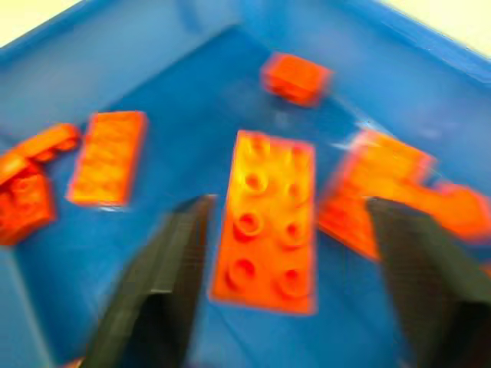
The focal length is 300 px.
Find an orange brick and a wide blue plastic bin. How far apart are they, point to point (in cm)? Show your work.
Orange brick: at (265, 267), depth ≈ 9.9 cm
Wide blue plastic bin: at (181, 61), depth ≈ 20.7 cm
Offset in the image plane ≈ 12.2 cm
Depth offset = 20.7 − 9.9 = 10.8 cm
Distance = √(offset in the image plane² + depth offset²) = √(12.2² + 10.8²) = 16.3 cm
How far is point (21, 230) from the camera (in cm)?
15.9
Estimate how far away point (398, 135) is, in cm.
16.2
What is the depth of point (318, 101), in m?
0.181
